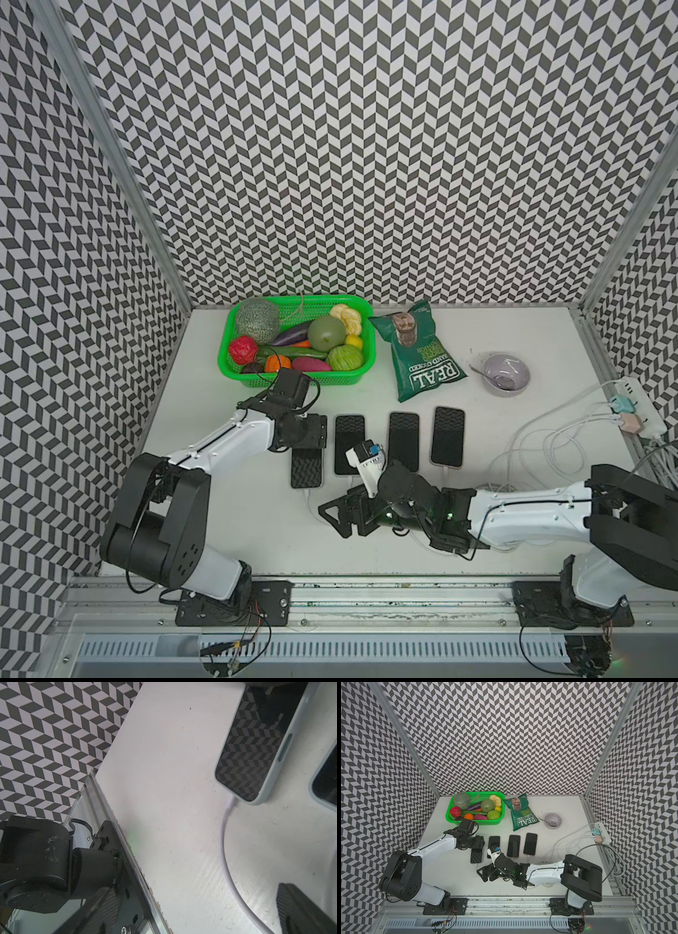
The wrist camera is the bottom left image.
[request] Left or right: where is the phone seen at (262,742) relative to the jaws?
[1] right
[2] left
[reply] 1
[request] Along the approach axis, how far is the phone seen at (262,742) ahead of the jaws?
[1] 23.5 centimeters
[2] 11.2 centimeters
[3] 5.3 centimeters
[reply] 2
